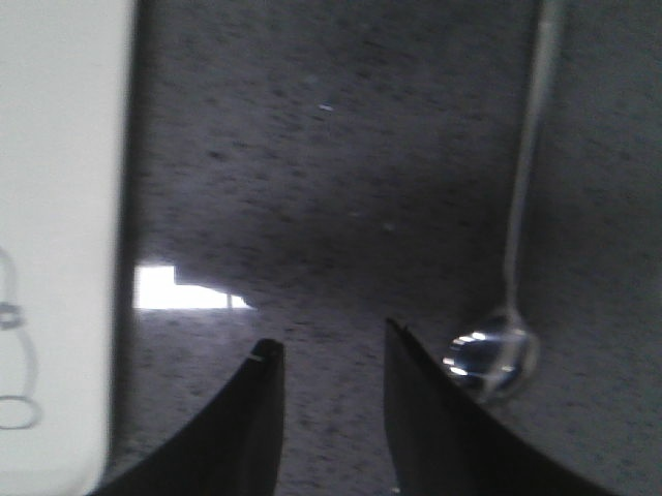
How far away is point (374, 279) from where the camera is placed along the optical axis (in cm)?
20.1

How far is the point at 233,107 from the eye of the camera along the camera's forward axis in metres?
0.188

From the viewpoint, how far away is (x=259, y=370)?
0.313 feet

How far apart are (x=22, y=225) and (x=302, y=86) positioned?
113mm

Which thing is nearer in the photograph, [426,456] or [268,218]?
[426,456]

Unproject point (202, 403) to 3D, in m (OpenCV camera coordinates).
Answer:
(-0.049, 0.066, 0.201)

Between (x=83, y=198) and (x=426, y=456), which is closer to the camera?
(x=426, y=456)

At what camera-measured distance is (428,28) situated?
0.626 ft

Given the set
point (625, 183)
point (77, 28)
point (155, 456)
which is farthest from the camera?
point (625, 183)

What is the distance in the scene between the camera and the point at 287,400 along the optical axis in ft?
0.670

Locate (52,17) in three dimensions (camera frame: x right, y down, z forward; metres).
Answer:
(-0.095, -0.076, 0.178)

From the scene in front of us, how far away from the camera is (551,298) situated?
0.208 metres

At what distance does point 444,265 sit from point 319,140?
70 mm

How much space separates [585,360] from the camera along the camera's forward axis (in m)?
0.213

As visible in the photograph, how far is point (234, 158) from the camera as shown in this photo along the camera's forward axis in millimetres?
191

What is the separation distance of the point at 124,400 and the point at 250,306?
0.199 feet

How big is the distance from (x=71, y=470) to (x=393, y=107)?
18.5cm

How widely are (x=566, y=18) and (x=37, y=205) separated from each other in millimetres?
208

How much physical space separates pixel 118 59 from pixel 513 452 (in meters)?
0.173

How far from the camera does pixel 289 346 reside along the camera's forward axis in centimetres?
20.2

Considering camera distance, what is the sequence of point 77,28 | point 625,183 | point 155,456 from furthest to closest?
point 625,183 → point 77,28 → point 155,456

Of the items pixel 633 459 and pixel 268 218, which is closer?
pixel 268 218

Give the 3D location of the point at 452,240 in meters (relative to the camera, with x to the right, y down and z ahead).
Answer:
(0.049, 0.002, 0.202)
